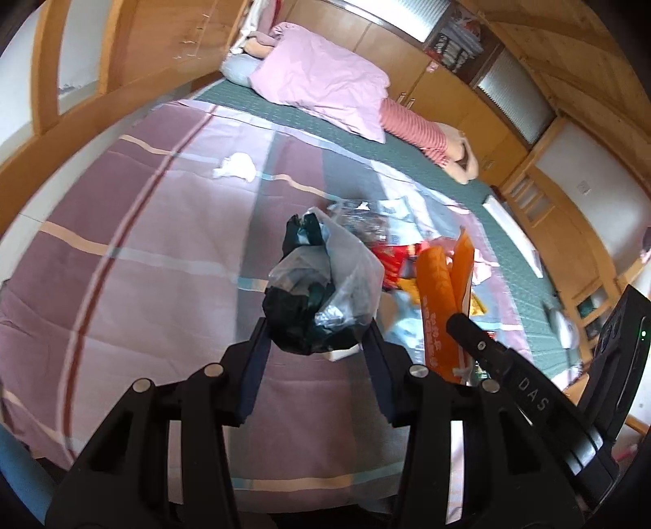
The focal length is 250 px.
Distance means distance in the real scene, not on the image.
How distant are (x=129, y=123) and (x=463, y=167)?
50.78 inches

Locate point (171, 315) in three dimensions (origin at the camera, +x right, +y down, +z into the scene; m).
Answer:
(-0.133, 0.050, 0.201)

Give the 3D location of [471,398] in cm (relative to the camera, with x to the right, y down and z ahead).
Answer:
(5.0, 4.4, 5.9)

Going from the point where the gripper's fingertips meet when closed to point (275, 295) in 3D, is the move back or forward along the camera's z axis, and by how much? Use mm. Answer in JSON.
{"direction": "back", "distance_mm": 25}

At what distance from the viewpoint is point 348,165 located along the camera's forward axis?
54.0 cm

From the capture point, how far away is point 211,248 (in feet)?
0.868

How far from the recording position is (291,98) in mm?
629

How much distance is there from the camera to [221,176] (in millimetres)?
342

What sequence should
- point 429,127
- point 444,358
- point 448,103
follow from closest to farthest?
point 444,358
point 429,127
point 448,103

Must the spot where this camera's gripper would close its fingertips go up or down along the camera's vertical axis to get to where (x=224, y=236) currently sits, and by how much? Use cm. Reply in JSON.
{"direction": "up", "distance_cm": 6.4}

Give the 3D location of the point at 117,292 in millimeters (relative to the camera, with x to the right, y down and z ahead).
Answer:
(-191, 30, 184)

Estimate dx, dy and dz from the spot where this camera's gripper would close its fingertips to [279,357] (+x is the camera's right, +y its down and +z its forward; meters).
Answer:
(-0.034, 0.057, 0.095)

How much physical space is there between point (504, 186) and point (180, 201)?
2.066 metres

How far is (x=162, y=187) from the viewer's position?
0.282m

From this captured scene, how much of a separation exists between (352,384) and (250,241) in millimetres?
200

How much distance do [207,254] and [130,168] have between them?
0.194 meters

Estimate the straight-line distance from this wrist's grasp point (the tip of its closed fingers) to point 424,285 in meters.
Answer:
0.110

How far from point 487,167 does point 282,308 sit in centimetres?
190.9

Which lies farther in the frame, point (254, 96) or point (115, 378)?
point (254, 96)

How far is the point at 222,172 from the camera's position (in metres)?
0.349

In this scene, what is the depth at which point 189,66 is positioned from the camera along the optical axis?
0.433 metres

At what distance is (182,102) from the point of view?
0.421m

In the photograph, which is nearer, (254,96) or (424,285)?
(424,285)

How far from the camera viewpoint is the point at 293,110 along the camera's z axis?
2.150 ft

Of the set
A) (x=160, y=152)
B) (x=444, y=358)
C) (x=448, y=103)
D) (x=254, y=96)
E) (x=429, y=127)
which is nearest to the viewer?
(x=444, y=358)

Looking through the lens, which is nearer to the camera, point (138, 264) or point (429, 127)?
point (138, 264)

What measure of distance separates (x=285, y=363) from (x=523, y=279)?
0.955 m
